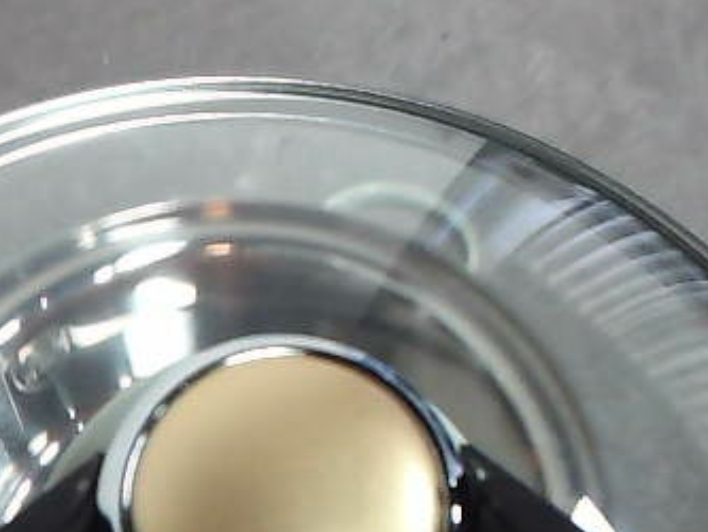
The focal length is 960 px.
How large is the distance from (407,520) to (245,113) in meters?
0.12

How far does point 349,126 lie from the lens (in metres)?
0.21

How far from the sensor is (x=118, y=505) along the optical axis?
0.357ft

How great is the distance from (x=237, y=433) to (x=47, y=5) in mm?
623

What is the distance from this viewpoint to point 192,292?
0.20 m

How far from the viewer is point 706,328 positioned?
191 millimetres

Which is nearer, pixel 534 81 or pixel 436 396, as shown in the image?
pixel 436 396

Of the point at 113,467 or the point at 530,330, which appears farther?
the point at 530,330

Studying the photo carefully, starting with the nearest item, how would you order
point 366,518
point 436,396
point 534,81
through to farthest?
point 366,518, point 436,396, point 534,81

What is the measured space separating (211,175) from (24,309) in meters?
0.05

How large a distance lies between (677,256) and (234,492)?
122 mm

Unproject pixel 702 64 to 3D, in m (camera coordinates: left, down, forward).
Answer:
(-0.229, -0.132, 0.661)

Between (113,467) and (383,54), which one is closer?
(113,467)

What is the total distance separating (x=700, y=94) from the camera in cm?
64.1

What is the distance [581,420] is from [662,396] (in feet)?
0.05

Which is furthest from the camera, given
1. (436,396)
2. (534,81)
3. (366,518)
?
(534,81)

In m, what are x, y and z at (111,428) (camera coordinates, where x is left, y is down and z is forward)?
(0.036, 0.024, 0.139)

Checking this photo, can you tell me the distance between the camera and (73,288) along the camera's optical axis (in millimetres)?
192

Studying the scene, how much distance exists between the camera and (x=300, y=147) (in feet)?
0.69

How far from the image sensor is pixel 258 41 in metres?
0.65

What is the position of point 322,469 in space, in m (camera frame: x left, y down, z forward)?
(0.004, 0.023, 0.109)

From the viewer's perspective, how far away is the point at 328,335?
0.646ft
